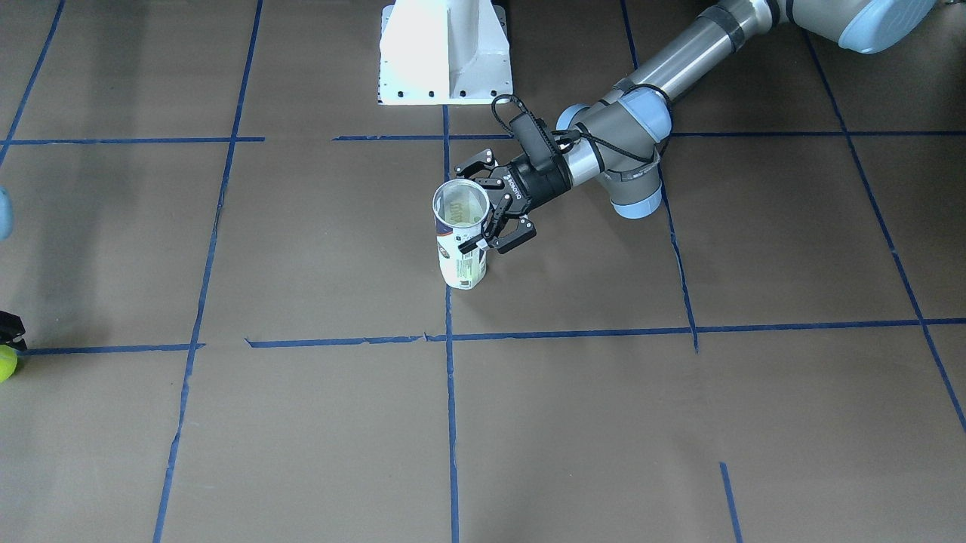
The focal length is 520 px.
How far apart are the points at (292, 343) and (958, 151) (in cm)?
131.9
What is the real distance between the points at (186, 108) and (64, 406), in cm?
56.5
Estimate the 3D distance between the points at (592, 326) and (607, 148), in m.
0.304
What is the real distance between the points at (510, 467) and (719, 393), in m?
0.349
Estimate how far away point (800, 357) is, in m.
0.848
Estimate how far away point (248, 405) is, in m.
0.779
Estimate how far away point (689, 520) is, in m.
0.733
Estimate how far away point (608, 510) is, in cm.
74.1
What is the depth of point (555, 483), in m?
0.752
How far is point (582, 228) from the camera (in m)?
0.927
